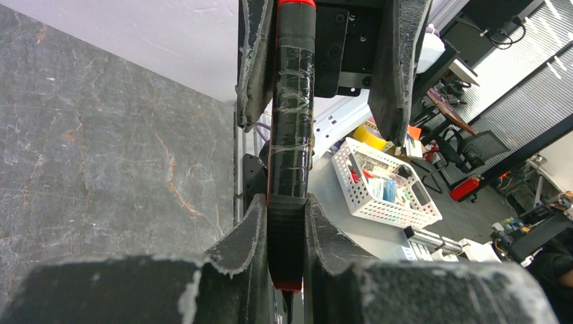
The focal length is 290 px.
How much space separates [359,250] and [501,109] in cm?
397.7

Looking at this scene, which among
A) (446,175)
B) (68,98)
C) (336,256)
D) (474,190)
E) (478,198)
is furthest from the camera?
(478,198)

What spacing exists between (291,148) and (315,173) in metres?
0.62

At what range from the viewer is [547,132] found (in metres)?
3.12

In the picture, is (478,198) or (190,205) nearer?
(190,205)

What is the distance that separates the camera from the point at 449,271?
0.03 m

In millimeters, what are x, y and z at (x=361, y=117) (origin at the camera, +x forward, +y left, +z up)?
(479, -116, 74)

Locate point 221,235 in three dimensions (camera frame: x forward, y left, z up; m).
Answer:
(0.465, 0.110, -0.115)

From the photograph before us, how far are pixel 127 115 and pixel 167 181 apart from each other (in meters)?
0.15

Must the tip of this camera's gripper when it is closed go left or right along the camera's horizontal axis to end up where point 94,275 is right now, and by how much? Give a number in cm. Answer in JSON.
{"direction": "left", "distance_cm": 2.0}

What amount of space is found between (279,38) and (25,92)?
499 mm

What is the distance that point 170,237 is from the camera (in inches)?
16.32

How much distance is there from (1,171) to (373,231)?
68.2 centimetres

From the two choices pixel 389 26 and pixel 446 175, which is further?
pixel 446 175

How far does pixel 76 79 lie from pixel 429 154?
13.710 ft

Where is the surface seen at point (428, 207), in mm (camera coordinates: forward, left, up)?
(835, -393, -128)

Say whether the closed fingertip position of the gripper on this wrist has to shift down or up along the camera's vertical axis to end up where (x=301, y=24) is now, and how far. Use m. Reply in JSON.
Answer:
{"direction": "up", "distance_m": 0.076}

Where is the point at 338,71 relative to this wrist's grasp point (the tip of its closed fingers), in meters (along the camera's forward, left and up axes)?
(0.026, -0.031, 0.074)

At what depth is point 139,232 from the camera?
0.39m

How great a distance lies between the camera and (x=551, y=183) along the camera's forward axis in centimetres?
395.8

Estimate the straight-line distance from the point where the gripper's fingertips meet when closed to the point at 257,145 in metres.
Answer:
0.54

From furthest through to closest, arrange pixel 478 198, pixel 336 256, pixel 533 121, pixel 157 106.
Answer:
1. pixel 478 198
2. pixel 533 121
3. pixel 157 106
4. pixel 336 256

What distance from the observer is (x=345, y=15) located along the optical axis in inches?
6.34

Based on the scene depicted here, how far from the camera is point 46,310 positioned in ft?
0.10

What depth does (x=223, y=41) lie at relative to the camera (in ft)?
2.12

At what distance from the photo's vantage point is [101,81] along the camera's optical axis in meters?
0.53

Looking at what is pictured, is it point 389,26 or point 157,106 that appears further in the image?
point 157,106
